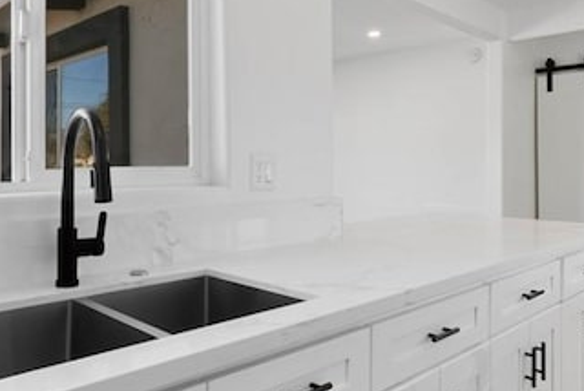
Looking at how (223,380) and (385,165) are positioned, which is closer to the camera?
(223,380)

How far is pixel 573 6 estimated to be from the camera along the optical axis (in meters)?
4.13

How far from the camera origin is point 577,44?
480 centimetres

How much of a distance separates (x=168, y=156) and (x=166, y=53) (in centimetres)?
35

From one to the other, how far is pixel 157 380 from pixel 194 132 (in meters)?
1.13

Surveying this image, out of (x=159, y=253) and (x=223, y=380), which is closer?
(x=223, y=380)

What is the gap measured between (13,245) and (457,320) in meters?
1.14

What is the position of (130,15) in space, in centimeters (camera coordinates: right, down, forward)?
(-53, -59, 174)

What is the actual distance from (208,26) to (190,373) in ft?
4.23

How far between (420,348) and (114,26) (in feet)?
4.20

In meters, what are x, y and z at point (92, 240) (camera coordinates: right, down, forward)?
(-0.49, 0.11, 1.31)

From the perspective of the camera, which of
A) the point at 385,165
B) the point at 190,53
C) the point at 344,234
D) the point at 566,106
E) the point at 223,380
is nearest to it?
the point at 223,380

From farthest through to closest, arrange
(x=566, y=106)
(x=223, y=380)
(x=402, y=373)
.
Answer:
(x=566, y=106) > (x=402, y=373) > (x=223, y=380)

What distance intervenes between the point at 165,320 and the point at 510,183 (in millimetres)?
3752

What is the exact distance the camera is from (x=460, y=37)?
5024mm

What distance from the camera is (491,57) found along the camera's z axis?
4491mm

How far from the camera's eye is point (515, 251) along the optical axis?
6.24ft

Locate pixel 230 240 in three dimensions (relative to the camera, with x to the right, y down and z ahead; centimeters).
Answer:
(-20, 14, 175)

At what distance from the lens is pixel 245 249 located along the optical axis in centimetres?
180

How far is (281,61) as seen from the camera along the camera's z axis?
1.99 metres

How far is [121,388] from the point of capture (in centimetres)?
76

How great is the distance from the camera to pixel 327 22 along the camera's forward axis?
7.11ft
